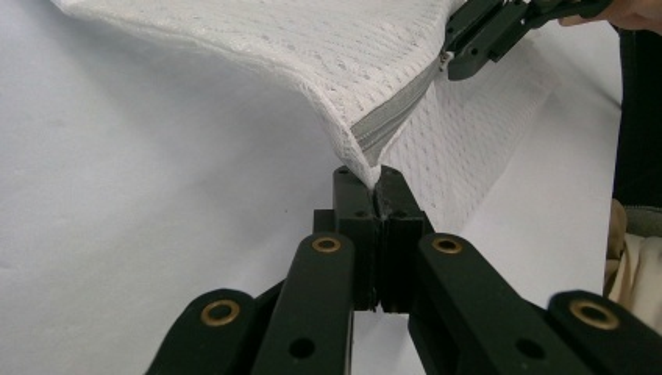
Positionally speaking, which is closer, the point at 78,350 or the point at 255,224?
the point at 78,350

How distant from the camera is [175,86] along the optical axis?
0.431 ft

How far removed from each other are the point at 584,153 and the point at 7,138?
0.343m

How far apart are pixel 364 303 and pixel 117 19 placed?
127 millimetres

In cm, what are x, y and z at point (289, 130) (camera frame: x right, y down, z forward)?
(-1.8, -2.5, 14.7)

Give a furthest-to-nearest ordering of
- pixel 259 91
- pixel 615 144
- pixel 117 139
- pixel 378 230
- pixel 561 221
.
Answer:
1. pixel 615 144
2. pixel 561 221
3. pixel 259 91
4. pixel 117 139
5. pixel 378 230

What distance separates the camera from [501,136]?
0.223 metres

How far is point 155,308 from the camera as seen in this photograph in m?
0.102

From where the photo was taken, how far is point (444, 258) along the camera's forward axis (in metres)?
0.069

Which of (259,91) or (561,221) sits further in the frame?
(561,221)

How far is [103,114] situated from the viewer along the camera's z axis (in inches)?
4.57

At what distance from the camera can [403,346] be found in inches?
5.33

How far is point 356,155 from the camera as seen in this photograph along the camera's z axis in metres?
0.101

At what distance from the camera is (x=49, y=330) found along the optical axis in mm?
90

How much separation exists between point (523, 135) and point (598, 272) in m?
0.101

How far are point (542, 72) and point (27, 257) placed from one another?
1.132ft

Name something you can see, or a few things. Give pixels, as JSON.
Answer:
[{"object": "grey zipper", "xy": [395, 117]}]

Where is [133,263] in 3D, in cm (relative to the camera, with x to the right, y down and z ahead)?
(-6.1, 2.3, 10.4)
